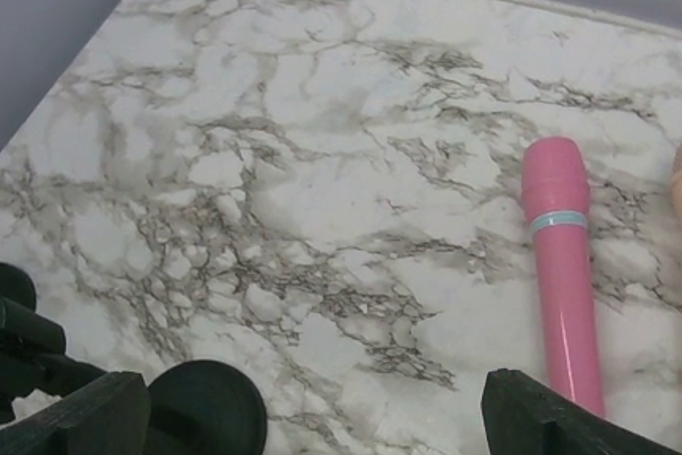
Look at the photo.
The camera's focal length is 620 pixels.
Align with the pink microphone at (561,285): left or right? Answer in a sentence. Compared with the jaws, the pink microphone at (561,285) is off to the right.
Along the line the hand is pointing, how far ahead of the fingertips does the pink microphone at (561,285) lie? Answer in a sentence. Only counting the approach direction, the pink microphone at (561,285) is forward of the fingertip plane by 7.1 in.
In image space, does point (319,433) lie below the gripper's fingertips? Yes.
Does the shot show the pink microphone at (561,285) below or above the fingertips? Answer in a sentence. In the shot, the pink microphone at (561,285) is above the fingertips.
